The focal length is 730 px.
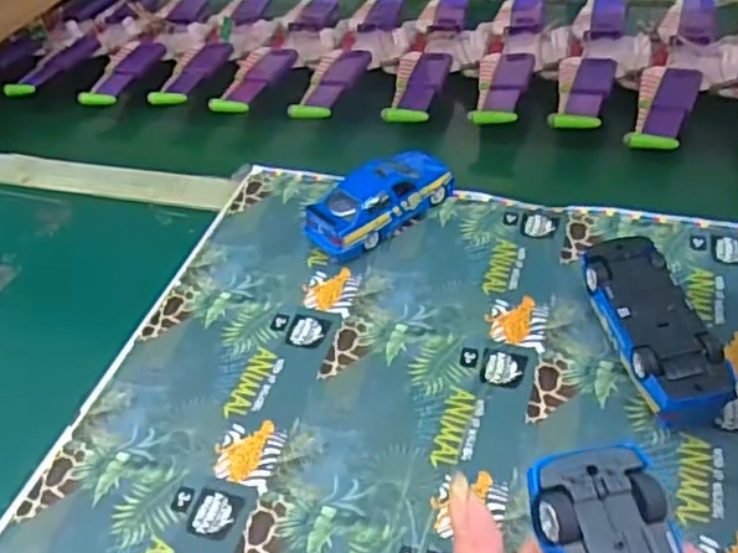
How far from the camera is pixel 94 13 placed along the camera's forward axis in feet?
3.014

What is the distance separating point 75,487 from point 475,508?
0.290m

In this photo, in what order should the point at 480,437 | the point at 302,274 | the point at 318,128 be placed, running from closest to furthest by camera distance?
the point at 480,437 < the point at 302,274 < the point at 318,128

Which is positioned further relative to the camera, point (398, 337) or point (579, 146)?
point (579, 146)

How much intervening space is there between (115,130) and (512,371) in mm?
519

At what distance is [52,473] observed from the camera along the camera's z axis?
1.530 feet

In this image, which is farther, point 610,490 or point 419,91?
point 419,91

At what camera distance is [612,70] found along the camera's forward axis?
69.9cm

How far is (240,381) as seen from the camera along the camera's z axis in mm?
502

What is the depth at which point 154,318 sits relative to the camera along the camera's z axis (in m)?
0.553

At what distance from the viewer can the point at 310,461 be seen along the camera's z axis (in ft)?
1.483

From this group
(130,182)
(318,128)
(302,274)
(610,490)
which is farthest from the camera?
(318,128)

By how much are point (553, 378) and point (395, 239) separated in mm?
177

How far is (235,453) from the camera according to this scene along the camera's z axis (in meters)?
0.462

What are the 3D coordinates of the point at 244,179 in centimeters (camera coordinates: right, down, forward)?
(-11.1, -8.7, 66.1)

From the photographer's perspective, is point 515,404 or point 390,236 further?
point 390,236

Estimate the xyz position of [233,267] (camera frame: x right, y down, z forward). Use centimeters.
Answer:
(-10.7, -0.7, 58.6)

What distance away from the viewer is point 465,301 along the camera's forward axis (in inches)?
20.98

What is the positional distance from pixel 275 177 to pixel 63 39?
394 mm

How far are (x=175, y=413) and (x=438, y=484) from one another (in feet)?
0.594

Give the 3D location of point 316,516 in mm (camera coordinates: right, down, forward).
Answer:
(-30, 139, 426)

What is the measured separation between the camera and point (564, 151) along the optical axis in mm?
693

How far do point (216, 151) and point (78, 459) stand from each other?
39.6 cm
